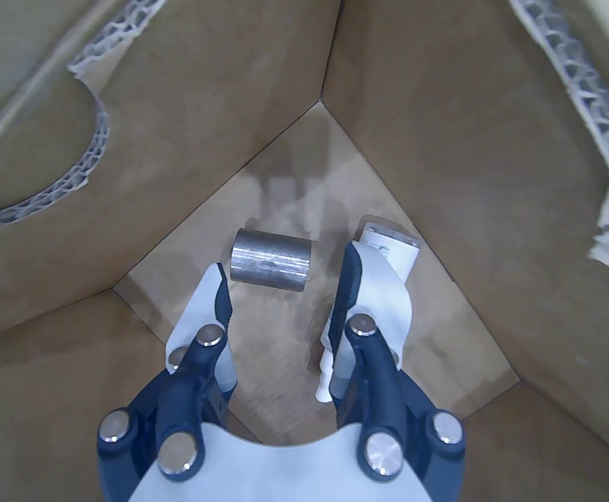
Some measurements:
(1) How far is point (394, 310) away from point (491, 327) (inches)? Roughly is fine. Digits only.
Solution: 7
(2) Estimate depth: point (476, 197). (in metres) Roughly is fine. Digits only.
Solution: 0.12
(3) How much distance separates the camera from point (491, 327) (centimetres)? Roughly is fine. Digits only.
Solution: 22
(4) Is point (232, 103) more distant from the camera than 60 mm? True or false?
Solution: true
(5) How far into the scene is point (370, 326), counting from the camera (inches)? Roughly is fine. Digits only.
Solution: 3
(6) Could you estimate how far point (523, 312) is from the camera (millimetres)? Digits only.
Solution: 156
